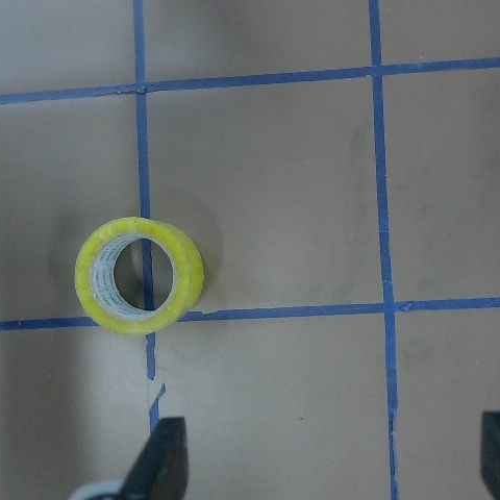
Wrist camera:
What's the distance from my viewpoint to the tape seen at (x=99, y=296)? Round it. Maybe 0.45 m.
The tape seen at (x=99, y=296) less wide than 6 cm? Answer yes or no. no
